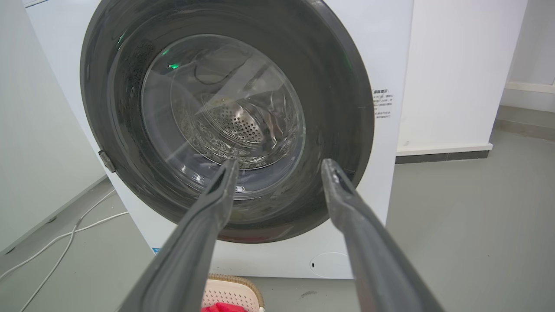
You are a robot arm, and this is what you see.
Q1. Next, the distance between point (223,272) and point (57,204). Answer in centimeters.
A1. Approximately 102 cm.

Q2. Which is farther from the spot the photo was taken from, point (223,272) or point (349,110)?
A2. Point (223,272).

Q3. closer one? point (238,298) / point (57,204)
A3. Point (238,298).

Q4. From the camera's point of view, is point (455,80) more than 100 cm away?
A4. No.

Q5. Assess if point (445,162) is at a larger distance from the camera than point (229,255).
A5. Yes.

Q6. how far away is point (229,255) from point (445,162)
Answer in centimeters.
A6. Approximately 96 cm.

